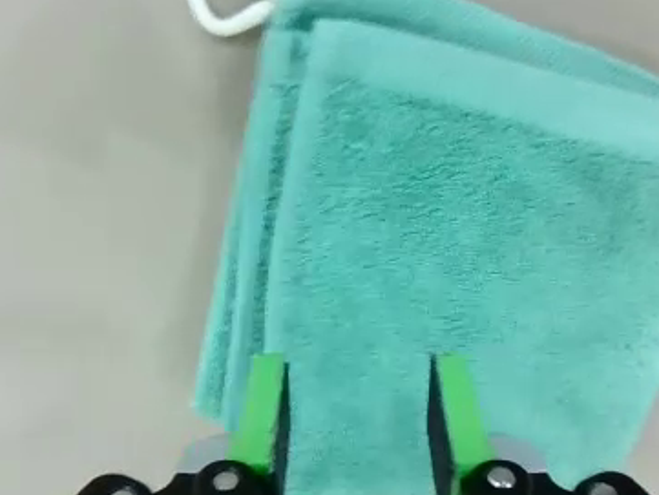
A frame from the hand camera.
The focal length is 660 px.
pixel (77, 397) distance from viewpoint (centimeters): 26
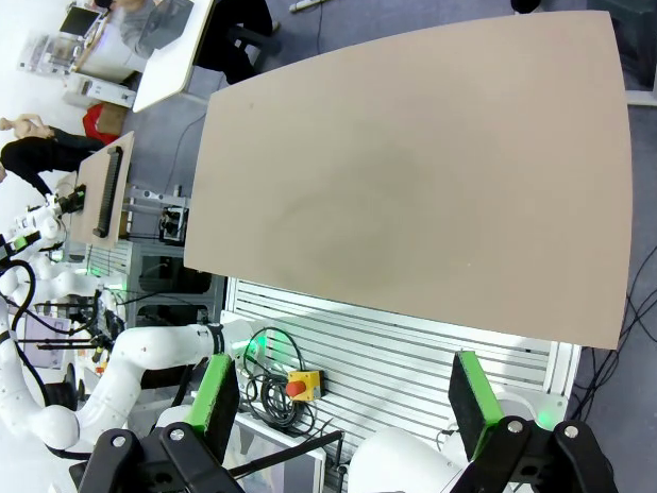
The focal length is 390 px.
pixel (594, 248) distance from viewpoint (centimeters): 50
